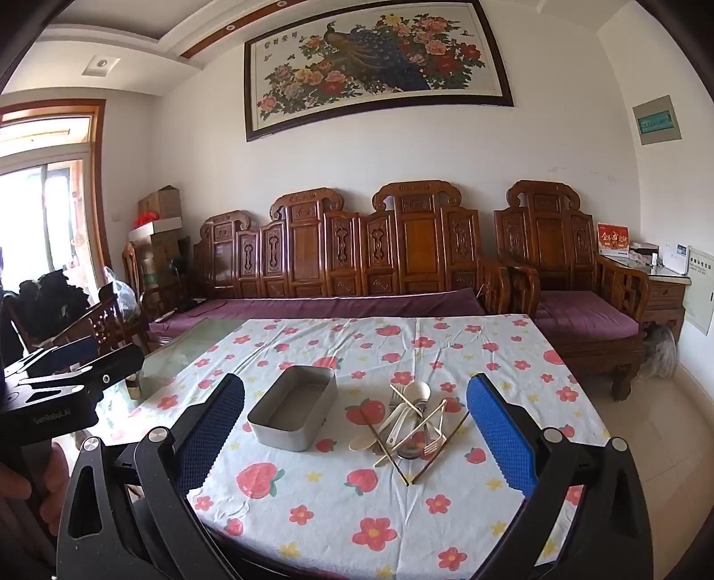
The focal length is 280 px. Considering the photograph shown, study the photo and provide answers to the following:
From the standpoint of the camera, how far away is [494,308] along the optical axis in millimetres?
1067

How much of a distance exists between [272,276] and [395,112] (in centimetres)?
134.1

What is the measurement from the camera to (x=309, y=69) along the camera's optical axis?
136.4cm

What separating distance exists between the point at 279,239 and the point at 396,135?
1017mm

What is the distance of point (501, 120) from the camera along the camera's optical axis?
4.020 feet

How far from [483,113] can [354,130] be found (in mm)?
824

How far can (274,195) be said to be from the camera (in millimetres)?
1749

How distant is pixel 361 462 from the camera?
40.0 cm

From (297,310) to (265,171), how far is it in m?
1.04

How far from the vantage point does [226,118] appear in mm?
1630

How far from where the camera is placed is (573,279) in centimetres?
125.8

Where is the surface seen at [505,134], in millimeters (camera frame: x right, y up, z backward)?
(901, 1000, -1251)

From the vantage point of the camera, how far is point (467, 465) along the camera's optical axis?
1.174ft

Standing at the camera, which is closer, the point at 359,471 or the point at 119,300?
the point at 359,471

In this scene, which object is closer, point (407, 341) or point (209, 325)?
point (407, 341)

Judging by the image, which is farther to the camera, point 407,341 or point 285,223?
point 285,223

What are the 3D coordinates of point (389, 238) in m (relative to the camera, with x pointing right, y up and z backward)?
(0.199, 0.362, -1.569)

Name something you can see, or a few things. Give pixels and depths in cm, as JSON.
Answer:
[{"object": "metal fork", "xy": [429, 447], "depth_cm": 40.2}]
